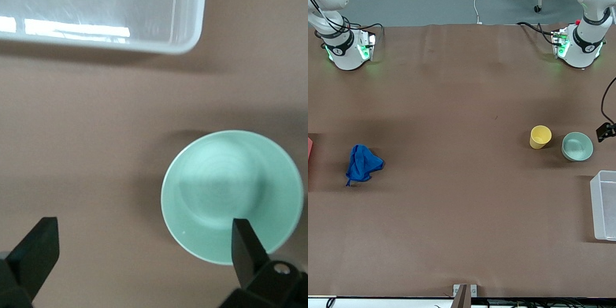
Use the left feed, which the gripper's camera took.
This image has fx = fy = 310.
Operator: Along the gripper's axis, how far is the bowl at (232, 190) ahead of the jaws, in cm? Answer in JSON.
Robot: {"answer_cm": 13.5}
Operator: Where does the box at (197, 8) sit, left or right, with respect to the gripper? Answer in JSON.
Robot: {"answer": "right"}
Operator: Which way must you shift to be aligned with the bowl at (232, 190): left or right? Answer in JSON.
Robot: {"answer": "right"}
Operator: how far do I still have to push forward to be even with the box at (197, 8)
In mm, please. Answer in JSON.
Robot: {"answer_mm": 73}
